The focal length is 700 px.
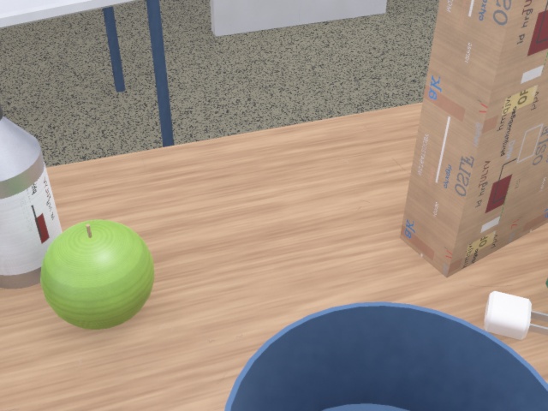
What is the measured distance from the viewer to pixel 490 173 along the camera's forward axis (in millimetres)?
490

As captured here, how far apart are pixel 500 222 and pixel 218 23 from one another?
5.996ft

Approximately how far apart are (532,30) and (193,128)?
58.58 inches

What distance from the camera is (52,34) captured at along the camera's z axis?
226.8cm

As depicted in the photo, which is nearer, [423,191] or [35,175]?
[35,175]

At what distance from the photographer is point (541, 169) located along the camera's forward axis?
53.1 cm

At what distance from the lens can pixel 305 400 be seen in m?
0.431

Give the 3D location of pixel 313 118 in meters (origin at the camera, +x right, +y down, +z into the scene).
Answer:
(0.108, -0.236, 1.903)

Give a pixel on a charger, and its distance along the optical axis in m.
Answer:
(512,316), 0.487 m

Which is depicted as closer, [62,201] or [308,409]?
[308,409]

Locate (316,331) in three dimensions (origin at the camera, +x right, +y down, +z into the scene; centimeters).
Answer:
(2.4, 7.1, 39.5)

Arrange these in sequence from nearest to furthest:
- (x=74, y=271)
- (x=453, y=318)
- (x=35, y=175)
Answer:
(x=453, y=318) → (x=74, y=271) → (x=35, y=175)

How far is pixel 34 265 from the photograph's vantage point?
0.522 m

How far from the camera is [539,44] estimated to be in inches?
17.15

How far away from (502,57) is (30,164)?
316 millimetres

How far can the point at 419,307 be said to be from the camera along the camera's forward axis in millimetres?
393

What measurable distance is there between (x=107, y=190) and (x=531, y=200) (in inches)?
14.06

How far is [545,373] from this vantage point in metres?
0.475
